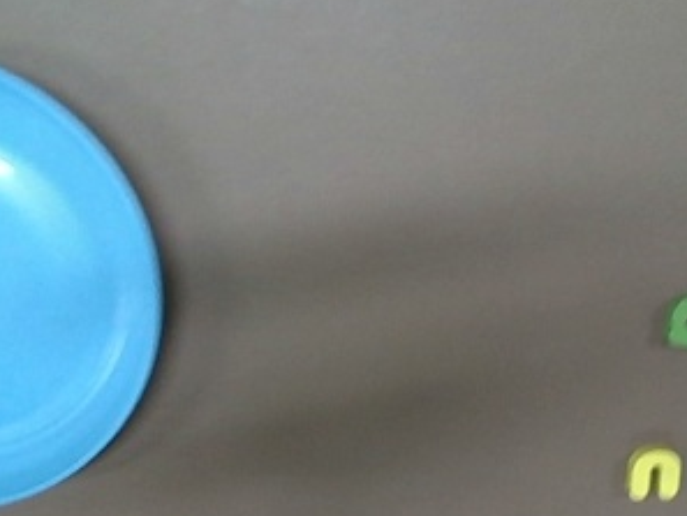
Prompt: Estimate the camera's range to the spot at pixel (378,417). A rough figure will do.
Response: Looks like 41 cm.

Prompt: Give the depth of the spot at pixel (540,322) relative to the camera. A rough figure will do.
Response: Close to 41 cm.

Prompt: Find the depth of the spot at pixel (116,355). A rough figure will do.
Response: I'd estimate 39 cm.

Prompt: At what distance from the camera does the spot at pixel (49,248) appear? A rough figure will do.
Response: Around 39 cm.

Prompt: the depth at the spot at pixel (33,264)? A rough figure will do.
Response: The depth is 39 cm.

